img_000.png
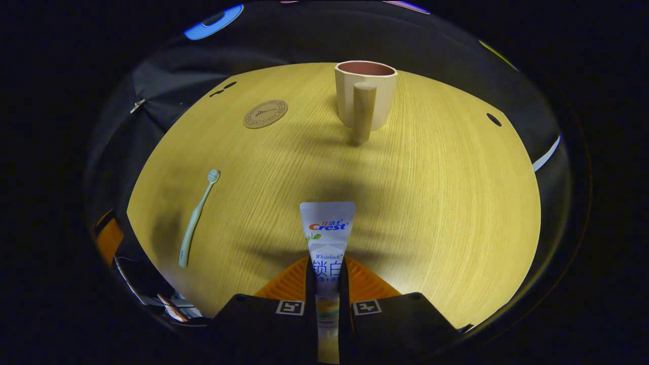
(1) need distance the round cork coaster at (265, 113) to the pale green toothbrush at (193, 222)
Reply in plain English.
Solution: The vector from the round cork coaster at (265, 113) to the pale green toothbrush at (193, 222) has a length of 25.0 cm.
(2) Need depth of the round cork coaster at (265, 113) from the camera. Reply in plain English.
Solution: The round cork coaster at (265, 113) lies at roughly 27.0 cm from the camera.
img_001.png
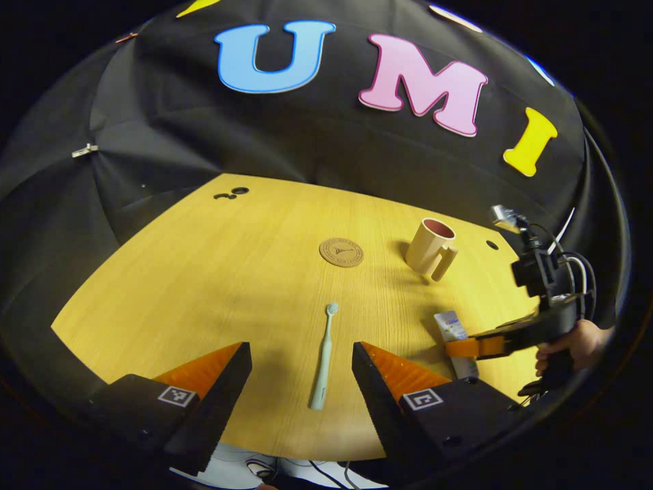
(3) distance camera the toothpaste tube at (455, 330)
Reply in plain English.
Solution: From the viewpoint of this photo, the toothpaste tube at (455, 330) is 25.7 cm away.
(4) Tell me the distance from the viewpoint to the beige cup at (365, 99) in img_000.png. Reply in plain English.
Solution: From the lens, the beige cup at (365, 99) in img_000.png is about 12.9 cm away.
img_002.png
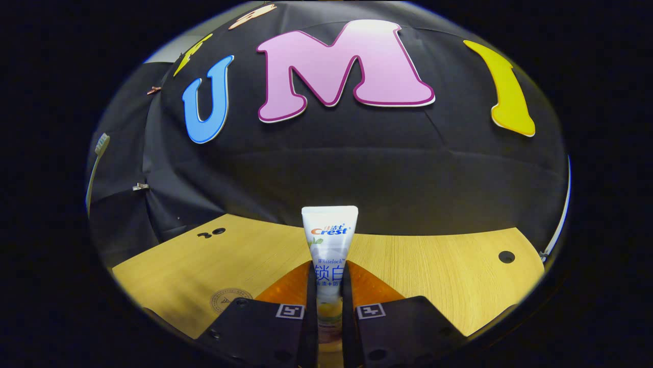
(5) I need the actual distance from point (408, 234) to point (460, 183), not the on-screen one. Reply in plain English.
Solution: A string stretched from point (408, 234) to point (460, 183) would measure 19.6 cm.
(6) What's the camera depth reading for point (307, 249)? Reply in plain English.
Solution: In this image, the depth of point (307, 249) is roughly 37.5 cm.
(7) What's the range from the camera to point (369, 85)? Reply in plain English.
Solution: The distance between the lens and point (369, 85) is 23.7 cm.
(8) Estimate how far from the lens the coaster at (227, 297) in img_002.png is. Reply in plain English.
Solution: The camera sees the coaster at (227, 297) in img_002.png at a depth of 19.3 cm.
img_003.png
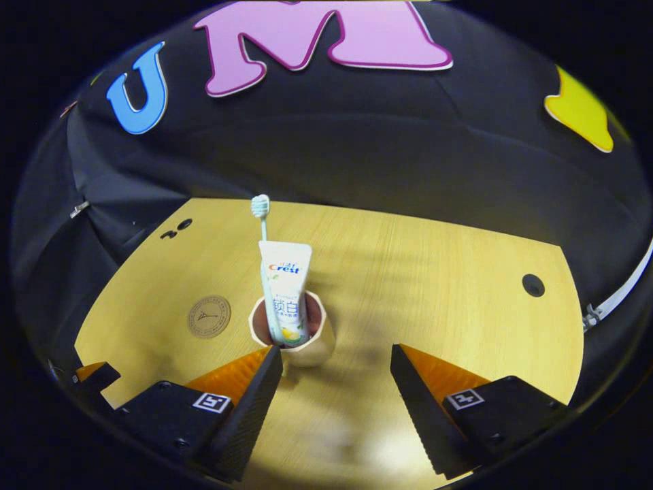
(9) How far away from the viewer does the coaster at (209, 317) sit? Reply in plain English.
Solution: The range from the camera to the coaster at (209, 317) is 31.7 cm.
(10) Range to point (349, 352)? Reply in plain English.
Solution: Point (349, 352) appears at a camera distance of 25.1 cm.
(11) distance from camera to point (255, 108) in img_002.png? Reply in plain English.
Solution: Looking through the camera, point (255, 108) in img_002.png is about 32.0 cm away.
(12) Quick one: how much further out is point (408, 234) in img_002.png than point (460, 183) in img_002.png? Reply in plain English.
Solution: Point (408, 234) in img_002.png sits deeper in the scene than point (460, 183) in img_002.png, by 10.7 cm.
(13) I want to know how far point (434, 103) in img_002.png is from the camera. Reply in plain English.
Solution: The distance between the lens and point (434, 103) in img_002.png is 21.4 cm.
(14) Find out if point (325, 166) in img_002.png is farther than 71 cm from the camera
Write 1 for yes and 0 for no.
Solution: 0
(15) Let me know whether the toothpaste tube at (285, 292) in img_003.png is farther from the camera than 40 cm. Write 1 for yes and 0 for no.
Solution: 0
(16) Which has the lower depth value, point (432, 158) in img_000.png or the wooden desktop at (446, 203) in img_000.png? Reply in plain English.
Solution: Between point (432, 158) in img_000.png and the wooden desktop at (446, 203) in img_000.png, the one closer to the camera is the wooden desktop at (446, 203) in img_000.png.
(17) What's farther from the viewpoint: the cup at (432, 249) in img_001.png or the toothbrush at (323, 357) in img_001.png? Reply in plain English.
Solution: As for the cup at (432, 249) in img_001.png and the toothbrush at (323, 357) in img_001.png, the farther away is the cup.
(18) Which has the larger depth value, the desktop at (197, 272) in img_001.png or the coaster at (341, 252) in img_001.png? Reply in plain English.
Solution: Of the desktop at (197, 272) in img_001.png and the coaster at (341, 252) in img_001.png, the more distant from the viewpoint is the coaster.
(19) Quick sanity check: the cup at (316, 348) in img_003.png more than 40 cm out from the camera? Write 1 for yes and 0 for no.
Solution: 0
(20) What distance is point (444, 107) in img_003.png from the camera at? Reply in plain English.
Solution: In camera coordinates, point (444, 107) in img_003.png has a depth of 20.4 cm.
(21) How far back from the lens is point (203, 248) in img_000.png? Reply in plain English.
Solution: Relative to the camera, point (203, 248) in img_000.png sits at a depth of 16.7 cm.
